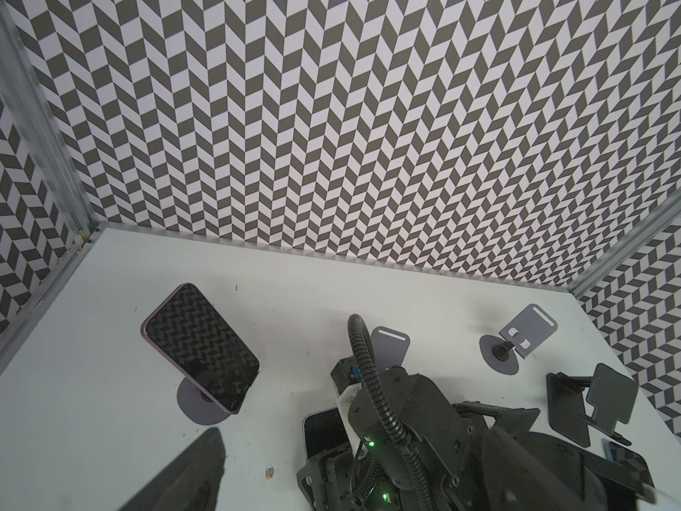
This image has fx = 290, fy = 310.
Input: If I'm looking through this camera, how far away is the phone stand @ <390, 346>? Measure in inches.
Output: Approx. 16.0 inches.
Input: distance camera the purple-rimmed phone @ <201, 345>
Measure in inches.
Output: Approx. 12.4 inches.
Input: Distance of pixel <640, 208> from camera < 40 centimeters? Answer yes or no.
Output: No.
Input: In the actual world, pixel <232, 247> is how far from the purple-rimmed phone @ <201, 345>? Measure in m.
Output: Approx. 0.296 meters.
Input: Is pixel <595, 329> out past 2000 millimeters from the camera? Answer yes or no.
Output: No.
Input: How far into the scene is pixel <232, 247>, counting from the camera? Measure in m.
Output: Approx. 0.585 meters.
